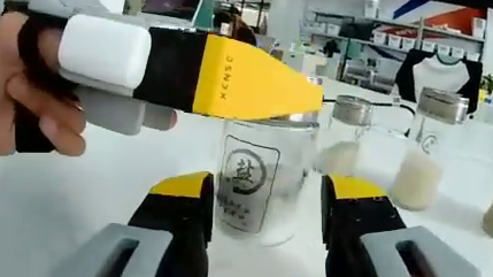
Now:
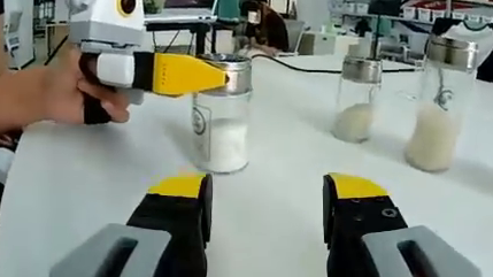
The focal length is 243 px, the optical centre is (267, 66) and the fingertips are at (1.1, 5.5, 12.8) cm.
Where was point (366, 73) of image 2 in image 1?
[357, 116]
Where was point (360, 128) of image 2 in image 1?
[344, 166]
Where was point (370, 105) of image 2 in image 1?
[356, 144]
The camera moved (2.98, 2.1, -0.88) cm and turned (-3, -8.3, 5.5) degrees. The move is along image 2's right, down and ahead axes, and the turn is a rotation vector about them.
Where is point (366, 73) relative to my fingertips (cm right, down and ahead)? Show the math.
In image 1: (357, 116)
Lens distortion: small
With the camera's turn undone = (357, 116) rotated by (3, 8.3, -5.5) degrees = (403, 95)
Parallax in x = 403 - 366 = 37 px
Pixels from centre = 403 - 267 = 136 px
Depth = (focal length * move right - pixels from centre * move ahead) / parallax = (243 * 2.98 - 136 * (-0.88)) / 37 = (724.14 - (-119.68)) / 37 = 843.82 / 37 = 22.8 cm
Right of the camera: about 9.9 cm
Down from the camera: about 0.8 cm
Offset = (right, down, depth) - fingertips = (9.9, 0.8, 22.8) - (1.1, 5.5, 12.8) = (8.8, -4.7, 10.0) cm
Would closing now pinch that exact spot? no
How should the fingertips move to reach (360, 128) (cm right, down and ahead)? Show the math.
In image 1: (344, 166)
Lens distortion: too large to triangulate
Depth by eye: about 23.8 cm
Right of the camera: about 9.8 cm
Down from the camera: about 6.6 cm
Offset = (right, down, depth) - fingertips = (9.8, 6.6, 23.8) - (1.1, 5.5, 12.8) = (8.7, 1.1, 11.0) cm
Would closing now pinch that exact spot? no
